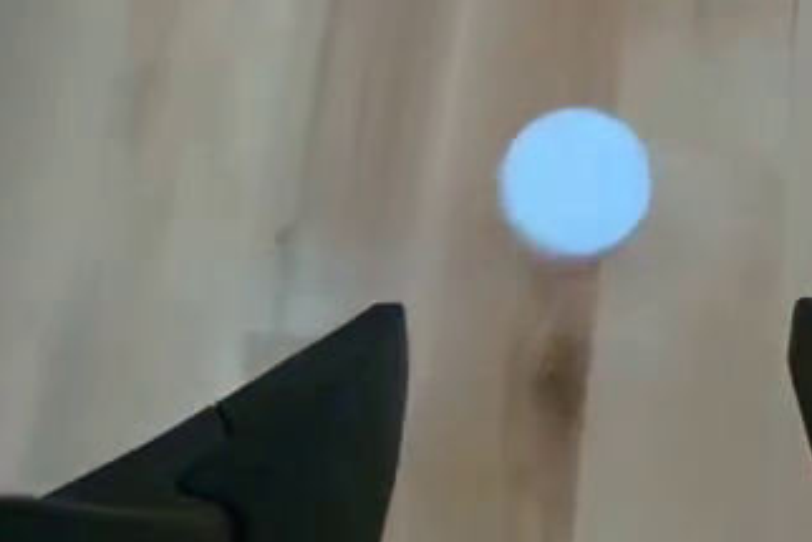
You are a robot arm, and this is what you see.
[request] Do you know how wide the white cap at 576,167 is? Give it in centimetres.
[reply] 2.6
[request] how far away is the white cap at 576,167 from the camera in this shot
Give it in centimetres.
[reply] 14.7
